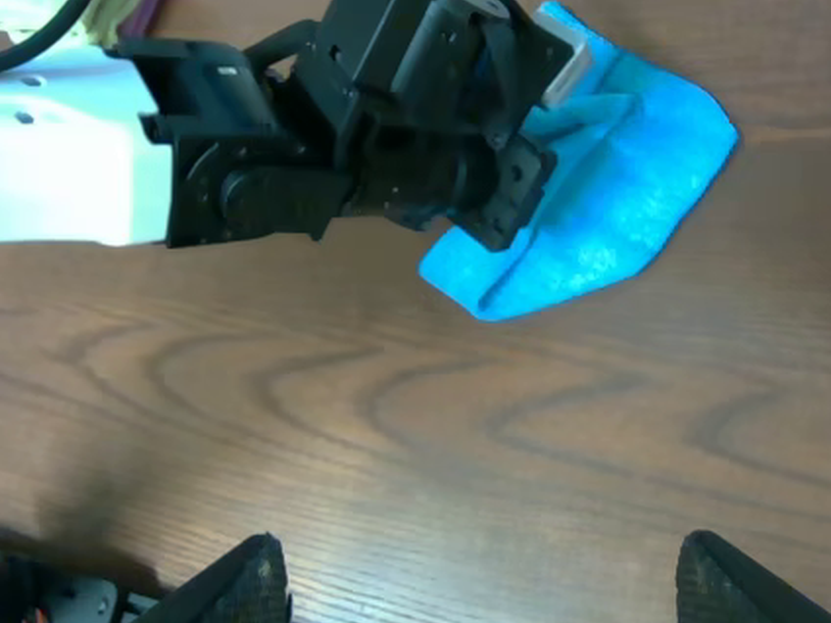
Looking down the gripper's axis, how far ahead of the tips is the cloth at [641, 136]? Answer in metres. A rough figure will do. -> 0.42 metres
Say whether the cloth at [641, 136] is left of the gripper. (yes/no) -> no
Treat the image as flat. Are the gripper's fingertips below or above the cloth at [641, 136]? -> below
